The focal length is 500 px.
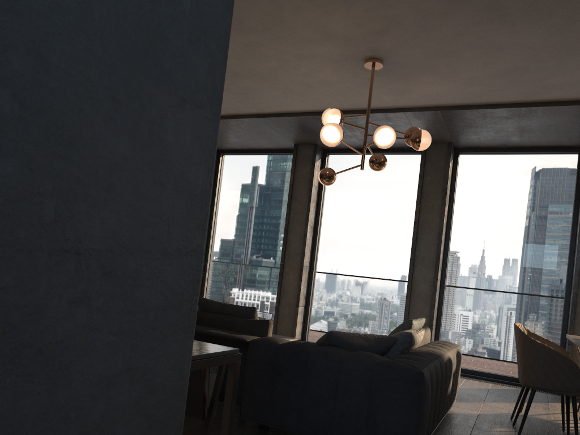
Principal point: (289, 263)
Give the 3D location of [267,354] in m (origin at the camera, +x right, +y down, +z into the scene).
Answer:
(-0.14, 0.57, 3.15)

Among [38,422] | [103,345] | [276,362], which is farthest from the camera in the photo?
[276,362]

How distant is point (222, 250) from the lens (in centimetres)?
826

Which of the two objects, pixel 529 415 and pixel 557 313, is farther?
pixel 557 313

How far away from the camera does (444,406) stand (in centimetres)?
362

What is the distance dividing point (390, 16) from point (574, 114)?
2573 millimetres

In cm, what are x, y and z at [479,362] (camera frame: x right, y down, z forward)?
(245, 128, 647)

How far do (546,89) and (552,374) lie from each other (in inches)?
108

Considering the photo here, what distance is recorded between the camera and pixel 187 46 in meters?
0.73

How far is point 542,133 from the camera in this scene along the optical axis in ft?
19.1

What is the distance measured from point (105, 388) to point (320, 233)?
6.96 metres

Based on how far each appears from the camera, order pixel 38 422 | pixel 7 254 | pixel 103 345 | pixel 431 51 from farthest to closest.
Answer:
pixel 431 51 > pixel 103 345 > pixel 38 422 > pixel 7 254

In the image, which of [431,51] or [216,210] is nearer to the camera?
[431,51]

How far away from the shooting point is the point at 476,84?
4809mm

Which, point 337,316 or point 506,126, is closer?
point 506,126

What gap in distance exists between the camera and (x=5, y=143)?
1.63 feet

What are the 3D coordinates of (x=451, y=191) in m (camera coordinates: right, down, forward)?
(2.17, -0.97, 6.74)

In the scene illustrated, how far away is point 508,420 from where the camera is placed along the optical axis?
429cm

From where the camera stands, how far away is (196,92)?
764mm

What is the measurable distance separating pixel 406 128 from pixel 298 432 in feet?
14.4

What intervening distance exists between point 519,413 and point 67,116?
170 inches

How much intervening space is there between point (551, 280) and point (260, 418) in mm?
4652

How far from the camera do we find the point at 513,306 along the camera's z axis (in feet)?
20.8
